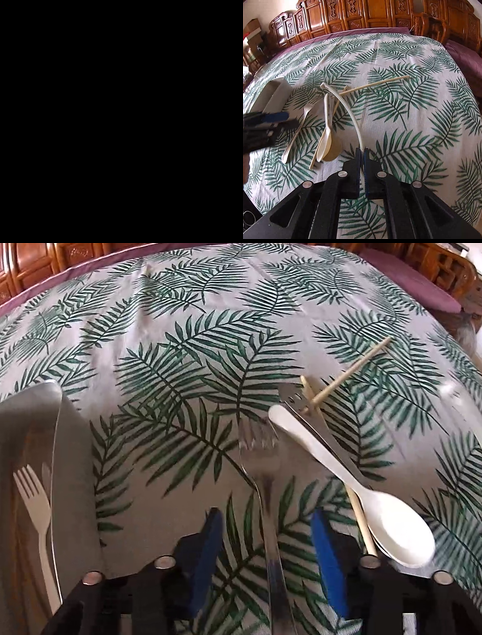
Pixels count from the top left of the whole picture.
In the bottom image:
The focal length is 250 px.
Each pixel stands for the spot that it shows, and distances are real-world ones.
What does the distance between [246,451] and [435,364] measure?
0.935 ft

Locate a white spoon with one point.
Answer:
(355, 483)

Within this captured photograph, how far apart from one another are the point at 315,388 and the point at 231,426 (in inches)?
3.25

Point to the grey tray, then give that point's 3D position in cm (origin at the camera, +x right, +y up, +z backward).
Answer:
(75, 483), at (-10.3, -2.6, -13.0)

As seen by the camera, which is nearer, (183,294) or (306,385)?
(306,385)

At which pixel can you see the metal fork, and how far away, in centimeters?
(265, 500), 16.0 centimeters

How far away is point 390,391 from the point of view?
217mm

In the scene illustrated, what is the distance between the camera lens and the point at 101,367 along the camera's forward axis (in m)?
0.22

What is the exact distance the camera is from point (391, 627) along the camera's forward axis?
4.2 centimetres

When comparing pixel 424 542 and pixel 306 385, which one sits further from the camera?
pixel 306 385

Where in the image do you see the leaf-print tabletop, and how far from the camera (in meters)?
(186, 343), 0.236 meters

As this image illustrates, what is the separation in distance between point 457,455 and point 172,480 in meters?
0.26

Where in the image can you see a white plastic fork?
(36,504)

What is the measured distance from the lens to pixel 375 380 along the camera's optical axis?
22.3 centimetres

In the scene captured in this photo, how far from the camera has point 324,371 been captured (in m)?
0.22

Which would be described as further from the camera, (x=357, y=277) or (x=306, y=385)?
(x=357, y=277)

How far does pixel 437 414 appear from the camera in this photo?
207 millimetres

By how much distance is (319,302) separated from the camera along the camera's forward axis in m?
0.29

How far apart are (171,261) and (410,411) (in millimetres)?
446

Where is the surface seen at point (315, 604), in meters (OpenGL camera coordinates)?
(0.043, -0.100, -0.125)

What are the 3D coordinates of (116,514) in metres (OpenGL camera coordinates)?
(-0.085, -0.049, -0.151)

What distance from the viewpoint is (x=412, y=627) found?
109 mm
